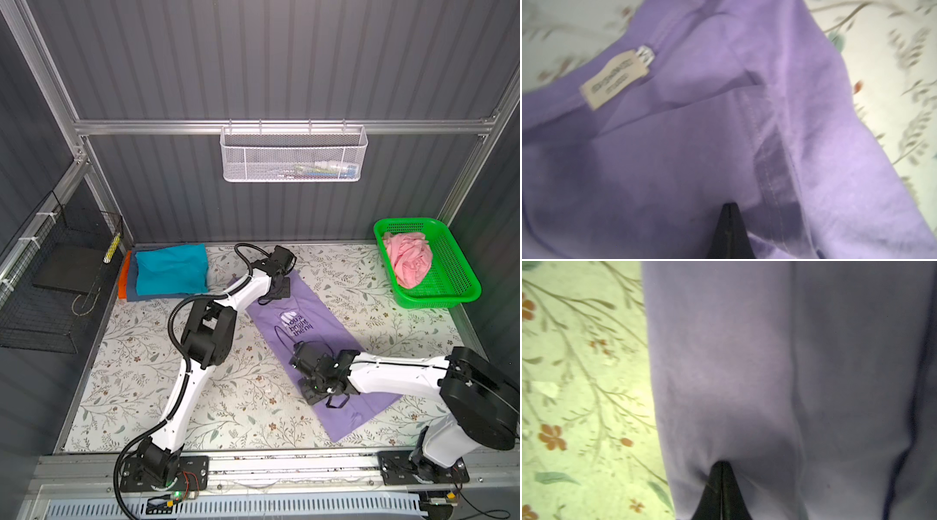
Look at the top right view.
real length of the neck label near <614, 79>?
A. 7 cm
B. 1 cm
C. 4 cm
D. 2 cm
C.
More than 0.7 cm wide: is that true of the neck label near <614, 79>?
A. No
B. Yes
B.
